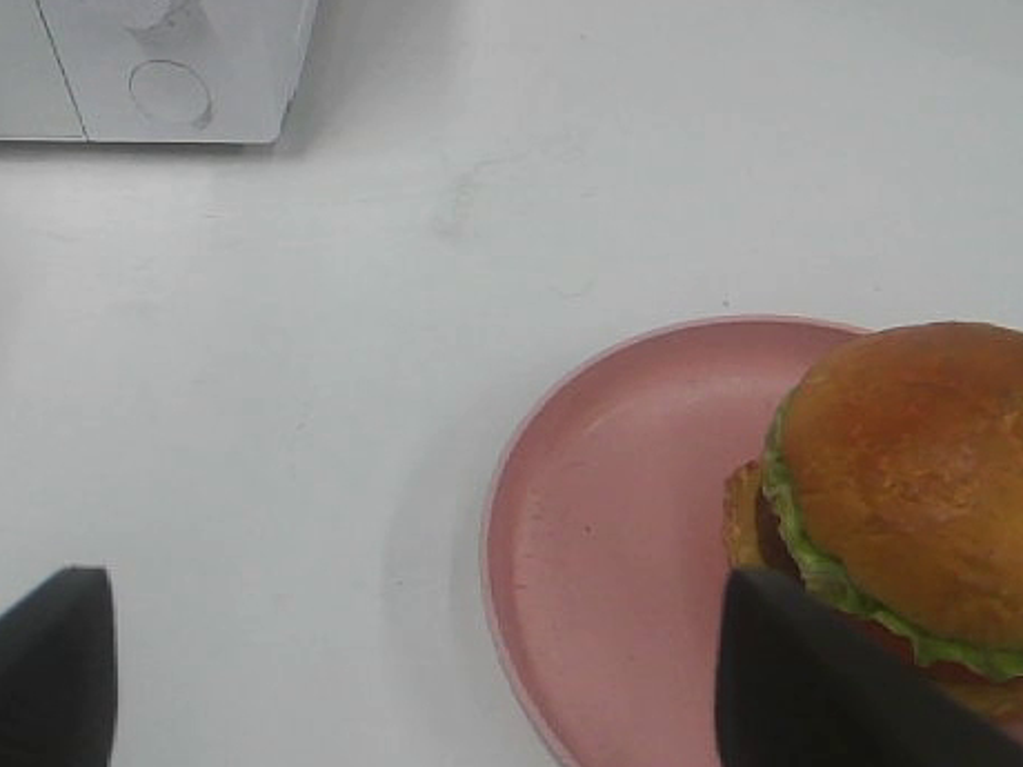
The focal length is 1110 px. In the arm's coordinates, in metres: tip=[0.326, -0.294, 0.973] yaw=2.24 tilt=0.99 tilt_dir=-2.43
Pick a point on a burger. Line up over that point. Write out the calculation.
Burger: pixel (944, 501)
Going straight down, the gripper lands: below the picture
Error right in the picture ≈ 0.126 m
Error up in the picture ≈ 0.089 m
Picture right, in the arm's axes = (cos(yaw), sin(yaw)) = (cos(2.24), sin(2.24)) = (-0.620, 0.784)
Picture up, in the arm's axes = (-sin(yaw), cos(yaw)) = (-0.784, -0.620)
Move = error right × picture right + error up × picture up = 0.126 × (-0.620, 0.784) + 0.089 × (-0.784, -0.620) = (-0.148, 0.044) m
Target = tip + move = (0.326, -0.294) + (-0.148, 0.044) = (0.178, -0.250) m
Length of the move = √((-0.148)² + 0.044²) = 0.154 m
Lined up already (within 0.02 m)? 0.154 ≥ 0.02, so no
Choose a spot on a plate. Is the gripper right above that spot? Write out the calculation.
Plate: pixel (601, 601)
Going straight down, the gripper lands: below the picture
Error right in the picture ≈ 0.053 m
Error up in the picture ≈ 0.107 m
Picture right, in the arm's axes = (cos(yaw), sin(yaw)) = (cos(2.24), sin(2.24)) = (-0.620, 0.784)
Picture up, in the arm's axes = (-sin(yaw), cos(yaw)) = (-0.784, -0.620)
Move = error right × picture right + error up × picture up = 0.053 × (-0.620, 0.784) + 0.107 × (-0.784, -0.620) = (-0.117, -0.025) m
Target = tip + move = (0.326, -0.294) + (-0.117, -0.025) = (0.209, -0.319) m
Length of the move = √((-0.117)² + (-0.025)²) = 0.120 m
Lined up (within 0.02 m)? 0.120 ≥ 0.02, so no
